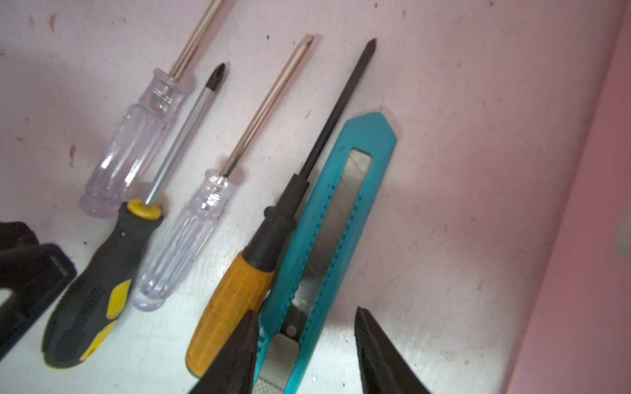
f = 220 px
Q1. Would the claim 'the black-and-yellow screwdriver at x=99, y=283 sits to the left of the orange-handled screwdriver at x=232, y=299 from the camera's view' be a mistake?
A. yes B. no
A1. B

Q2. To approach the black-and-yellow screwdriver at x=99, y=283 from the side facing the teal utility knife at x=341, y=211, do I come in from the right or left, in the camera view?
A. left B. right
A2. B

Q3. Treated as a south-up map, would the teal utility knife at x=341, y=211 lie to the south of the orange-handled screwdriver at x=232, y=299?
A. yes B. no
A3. A

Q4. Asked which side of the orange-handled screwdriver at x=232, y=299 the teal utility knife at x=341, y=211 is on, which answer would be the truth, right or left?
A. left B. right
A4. B

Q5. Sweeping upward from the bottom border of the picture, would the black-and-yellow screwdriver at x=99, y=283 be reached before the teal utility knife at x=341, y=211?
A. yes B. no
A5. A

